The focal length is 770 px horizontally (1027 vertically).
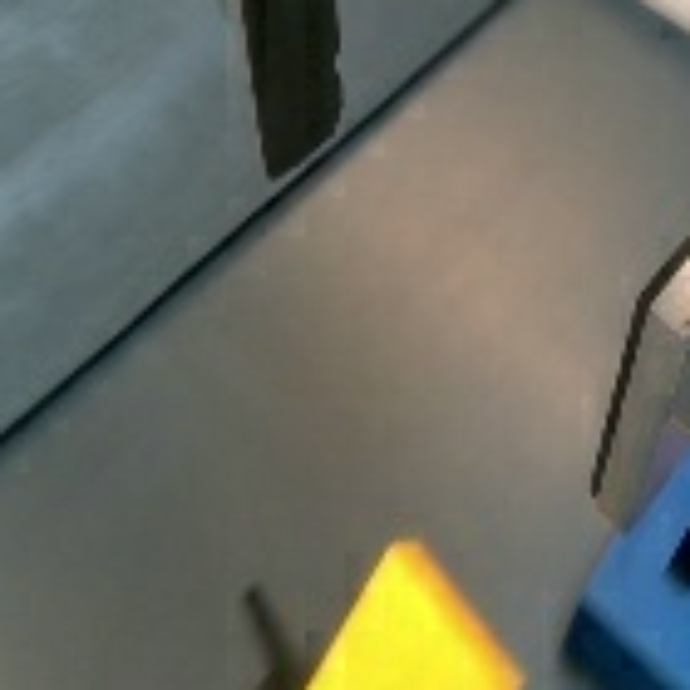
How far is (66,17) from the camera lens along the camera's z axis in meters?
0.415

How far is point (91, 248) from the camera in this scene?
417mm

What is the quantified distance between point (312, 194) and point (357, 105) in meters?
0.052

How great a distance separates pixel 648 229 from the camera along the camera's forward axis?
0.438 metres

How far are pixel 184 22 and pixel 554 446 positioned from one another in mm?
263

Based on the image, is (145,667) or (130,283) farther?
(130,283)

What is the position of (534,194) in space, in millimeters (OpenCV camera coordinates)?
(113, -67, 455)

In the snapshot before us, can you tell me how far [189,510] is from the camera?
1.255 ft

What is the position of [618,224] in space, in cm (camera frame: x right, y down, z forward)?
(15.9, -5.3, 44.1)

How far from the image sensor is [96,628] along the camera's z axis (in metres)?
0.359

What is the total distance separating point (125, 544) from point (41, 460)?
0.198 feet

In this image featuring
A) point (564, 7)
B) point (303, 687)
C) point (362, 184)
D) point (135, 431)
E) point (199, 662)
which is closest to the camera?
point (303, 687)

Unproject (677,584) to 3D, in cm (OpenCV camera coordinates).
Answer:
(15.5, 8.3, 34.0)

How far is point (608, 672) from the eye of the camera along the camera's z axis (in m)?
0.314

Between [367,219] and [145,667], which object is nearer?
[145,667]

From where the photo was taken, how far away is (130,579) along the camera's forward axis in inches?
14.51

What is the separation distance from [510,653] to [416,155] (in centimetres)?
23.7

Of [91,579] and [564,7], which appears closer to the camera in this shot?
[91,579]

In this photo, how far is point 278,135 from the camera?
14.7 cm

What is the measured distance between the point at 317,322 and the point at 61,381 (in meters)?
0.135

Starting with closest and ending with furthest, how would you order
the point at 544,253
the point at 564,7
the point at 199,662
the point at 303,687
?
the point at 303,687 → the point at 199,662 → the point at 544,253 → the point at 564,7

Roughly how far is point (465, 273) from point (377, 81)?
0.380 ft

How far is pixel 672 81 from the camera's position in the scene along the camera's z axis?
1.603 feet
